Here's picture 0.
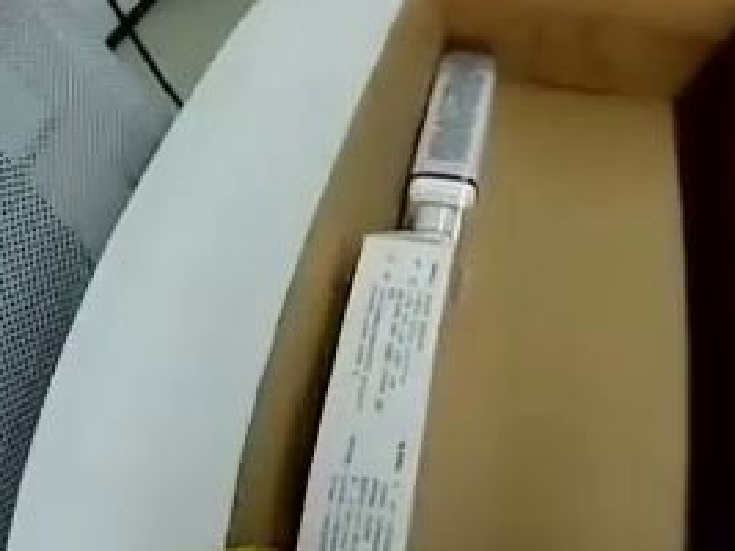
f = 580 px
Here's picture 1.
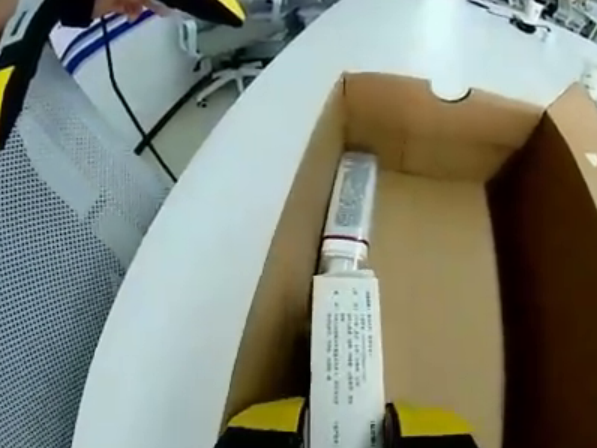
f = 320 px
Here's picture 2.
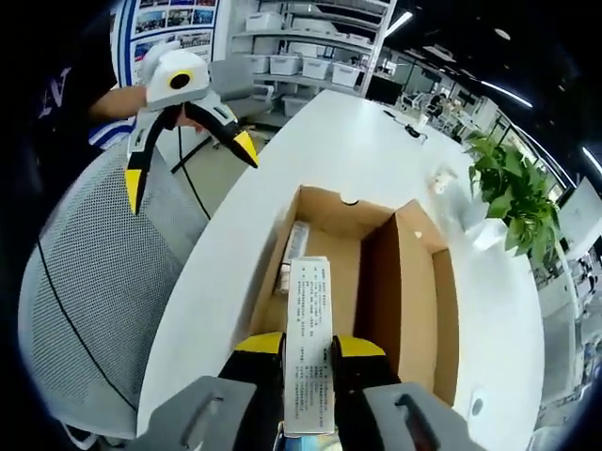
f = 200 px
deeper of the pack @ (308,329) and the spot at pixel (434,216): the spot at pixel (434,216)
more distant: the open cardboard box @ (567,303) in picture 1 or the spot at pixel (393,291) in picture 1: the spot at pixel (393,291) in picture 1
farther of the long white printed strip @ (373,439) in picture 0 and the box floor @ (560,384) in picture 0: the box floor
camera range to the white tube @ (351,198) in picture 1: 20.3 cm
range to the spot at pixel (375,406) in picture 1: 9.3 cm
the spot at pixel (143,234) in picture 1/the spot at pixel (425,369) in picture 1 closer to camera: the spot at pixel (425,369) in picture 1
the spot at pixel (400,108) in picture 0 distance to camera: 21.4 cm
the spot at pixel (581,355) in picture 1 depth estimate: 9.6 cm
